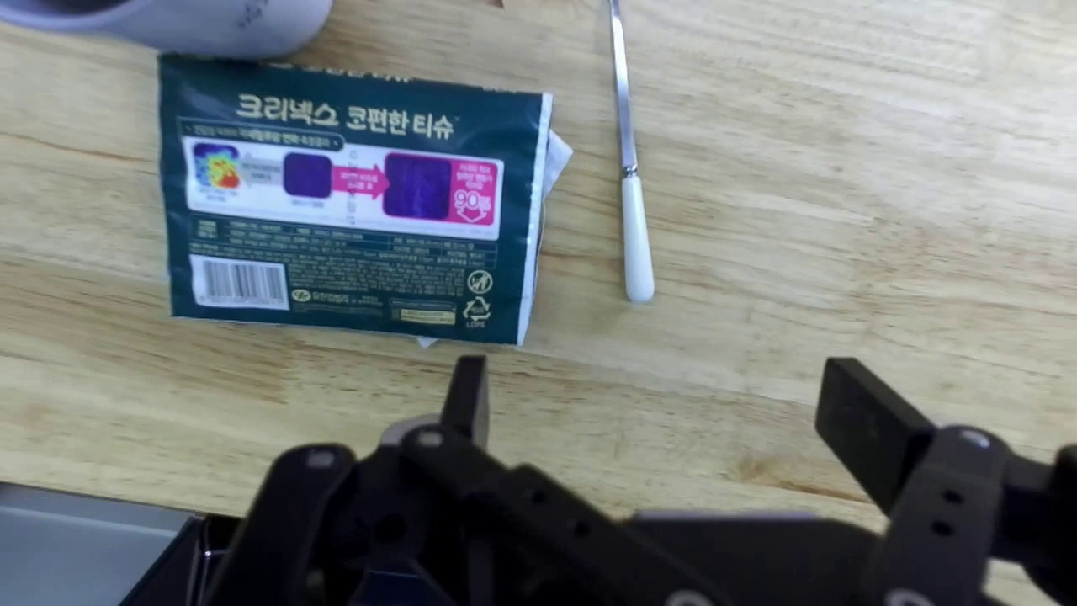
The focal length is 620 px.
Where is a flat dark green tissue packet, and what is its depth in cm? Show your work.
Pixel: (353, 282)
Opposite edges: (160, 184), (541, 225)
Size in the image = sqrt((541 - 160)^2 + (225 - 184)^2) = 383 px
Actual size ≈ 16.0 cm
Depth = focal length * actual size / size in the image = 620 * 16.0 / 383 = 25.9 cm
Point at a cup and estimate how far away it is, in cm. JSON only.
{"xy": [228, 26], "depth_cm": 20.1}
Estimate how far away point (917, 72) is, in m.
0.285
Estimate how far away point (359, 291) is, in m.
0.273
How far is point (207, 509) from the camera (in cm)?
33.1
